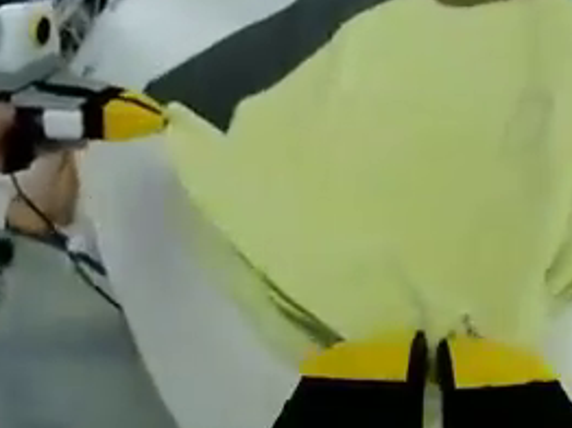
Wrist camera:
Between the garment seen at 439,151 and the grey sleeve seen at 278,42, how far is it (metres)?
approximately 0.230 m
How far from the camera would you say the garment seen at 439,151 is (metres)?
approximately 0.222 m
Estimate the camera's range to the grey sleeve seen at 278,42. (in metres)
approximately 0.397 m
Next, the distance between pixel 514,219 and pixel 511,247. (in metres)
approximately 0.013 m
